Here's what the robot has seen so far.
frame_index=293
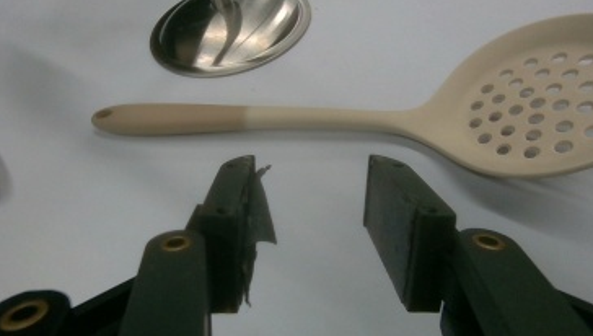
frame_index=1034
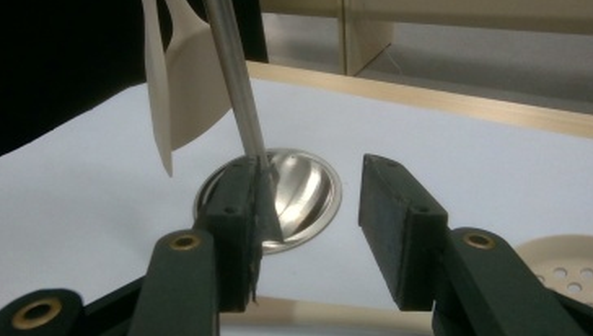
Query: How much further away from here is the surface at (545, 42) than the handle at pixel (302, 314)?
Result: 1620 millimeters
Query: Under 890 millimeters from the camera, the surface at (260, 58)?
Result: no
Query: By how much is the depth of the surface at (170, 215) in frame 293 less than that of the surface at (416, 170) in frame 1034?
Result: 154 millimeters
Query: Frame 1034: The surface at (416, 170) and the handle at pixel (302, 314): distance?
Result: 195 millimeters
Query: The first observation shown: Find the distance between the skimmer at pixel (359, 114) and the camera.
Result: 220 millimeters
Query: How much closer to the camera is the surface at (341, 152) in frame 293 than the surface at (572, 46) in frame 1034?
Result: 1561 millimeters
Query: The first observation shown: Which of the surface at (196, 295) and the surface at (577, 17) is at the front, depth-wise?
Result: the surface at (196, 295)
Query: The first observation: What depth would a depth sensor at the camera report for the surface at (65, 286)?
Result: 192 millimeters
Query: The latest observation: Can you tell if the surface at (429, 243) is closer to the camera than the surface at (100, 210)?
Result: yes
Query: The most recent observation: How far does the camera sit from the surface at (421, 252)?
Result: 75 millimeters
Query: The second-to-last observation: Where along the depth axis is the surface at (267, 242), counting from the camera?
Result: 192 millimeters
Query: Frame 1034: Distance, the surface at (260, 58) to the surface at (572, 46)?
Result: 1543 millimeters
